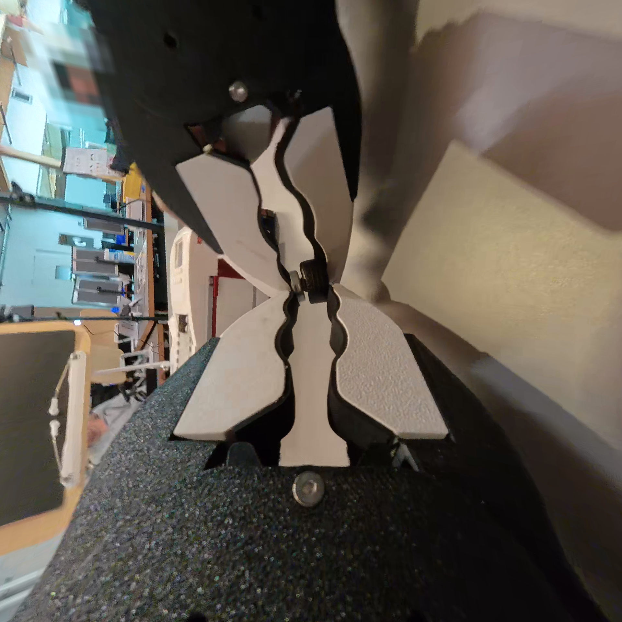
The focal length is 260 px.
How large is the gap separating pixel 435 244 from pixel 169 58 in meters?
0.13

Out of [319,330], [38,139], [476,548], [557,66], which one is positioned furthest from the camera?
[38,139]

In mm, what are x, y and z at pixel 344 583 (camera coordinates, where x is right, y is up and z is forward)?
(5, -41, 39)

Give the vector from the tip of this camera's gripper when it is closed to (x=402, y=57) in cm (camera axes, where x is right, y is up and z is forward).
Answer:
(5.3, 13.7, 0.7)

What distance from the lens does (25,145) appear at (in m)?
4.94

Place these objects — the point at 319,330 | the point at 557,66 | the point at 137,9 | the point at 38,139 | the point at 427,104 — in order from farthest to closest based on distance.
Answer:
the point at 38,139
the point at 319,330
the point at 427,104
the point at 557,66
the point at 137,9

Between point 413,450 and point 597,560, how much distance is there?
0.308 ft

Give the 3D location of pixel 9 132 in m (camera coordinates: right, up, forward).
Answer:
(-5.528, 3.261, 4.781)

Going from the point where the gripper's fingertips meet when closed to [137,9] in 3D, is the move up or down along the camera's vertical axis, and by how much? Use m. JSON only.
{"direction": "up", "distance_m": 0.081}

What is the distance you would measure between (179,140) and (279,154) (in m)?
0.04

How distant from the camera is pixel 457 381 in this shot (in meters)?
0.08

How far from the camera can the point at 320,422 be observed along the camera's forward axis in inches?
7.80

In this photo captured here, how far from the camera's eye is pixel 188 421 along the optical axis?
2.58 inches

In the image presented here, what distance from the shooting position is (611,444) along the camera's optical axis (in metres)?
0.09

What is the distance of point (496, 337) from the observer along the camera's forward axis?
0.11 metres

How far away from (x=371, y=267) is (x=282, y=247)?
11.0cm

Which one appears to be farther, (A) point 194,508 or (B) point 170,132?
(B) point 170,132

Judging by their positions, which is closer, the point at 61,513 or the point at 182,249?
the point at 182,249

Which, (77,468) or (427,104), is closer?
(427,104)

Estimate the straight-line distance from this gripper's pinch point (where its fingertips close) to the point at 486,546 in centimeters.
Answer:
11.6

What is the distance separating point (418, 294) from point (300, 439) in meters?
0.15

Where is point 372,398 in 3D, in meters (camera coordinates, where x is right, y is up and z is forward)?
(0.017, -0.024, 0.072)

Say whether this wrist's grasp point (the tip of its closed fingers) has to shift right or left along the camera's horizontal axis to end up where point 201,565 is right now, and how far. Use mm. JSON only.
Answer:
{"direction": "left", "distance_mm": 17}

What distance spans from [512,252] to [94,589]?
0.494 ft

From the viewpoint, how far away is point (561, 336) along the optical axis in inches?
3.80

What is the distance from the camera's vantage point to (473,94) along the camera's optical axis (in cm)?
12.2

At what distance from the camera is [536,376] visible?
0.10 meters
